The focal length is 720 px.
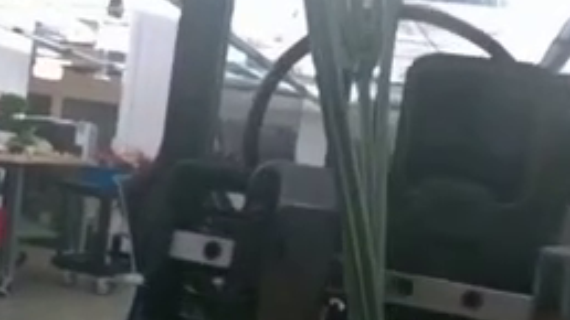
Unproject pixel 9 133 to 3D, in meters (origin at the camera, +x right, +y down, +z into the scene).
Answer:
(-1.729, -0.157, 4.619)

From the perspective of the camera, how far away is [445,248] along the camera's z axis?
20.9 cm

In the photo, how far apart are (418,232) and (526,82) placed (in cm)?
5.9

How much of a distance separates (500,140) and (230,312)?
0.324 ft

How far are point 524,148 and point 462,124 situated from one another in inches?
0.80

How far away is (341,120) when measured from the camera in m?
0.11

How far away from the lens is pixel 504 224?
21.1 centimetres

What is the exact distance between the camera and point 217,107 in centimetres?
58.6

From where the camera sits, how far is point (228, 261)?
0.721ft

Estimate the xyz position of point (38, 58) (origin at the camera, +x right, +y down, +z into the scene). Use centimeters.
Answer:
(-156.1, -63.3, 471.2)

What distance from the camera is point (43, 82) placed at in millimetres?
4699

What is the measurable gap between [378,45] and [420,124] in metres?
0.12

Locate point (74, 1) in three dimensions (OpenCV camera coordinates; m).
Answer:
(-1.321, -0.985, 4.697)

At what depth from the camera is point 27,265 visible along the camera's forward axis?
5.03 meters

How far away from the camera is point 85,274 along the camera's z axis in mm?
4883

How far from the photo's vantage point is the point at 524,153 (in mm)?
222
